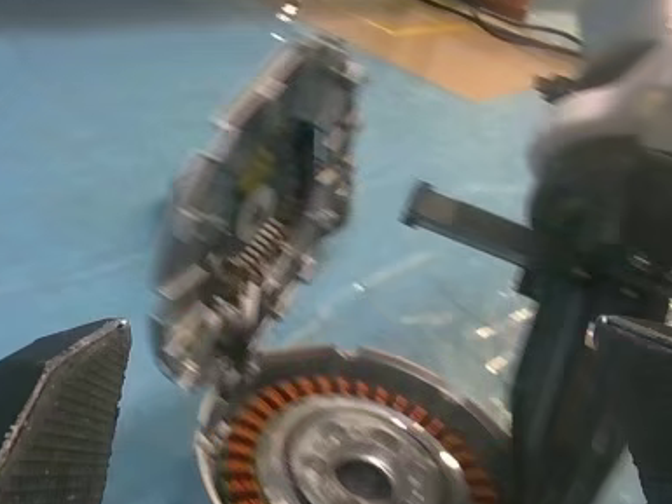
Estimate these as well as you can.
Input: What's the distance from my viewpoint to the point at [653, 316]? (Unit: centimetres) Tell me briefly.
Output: Estimated at 18.2 centimetres.
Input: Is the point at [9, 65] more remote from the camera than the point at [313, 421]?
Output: yep
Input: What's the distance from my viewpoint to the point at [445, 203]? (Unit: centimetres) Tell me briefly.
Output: 21.0 centimetres.
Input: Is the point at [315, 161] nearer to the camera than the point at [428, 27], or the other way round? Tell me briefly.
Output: Should be the point at [315, 161].
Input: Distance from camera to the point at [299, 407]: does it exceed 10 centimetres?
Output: yep
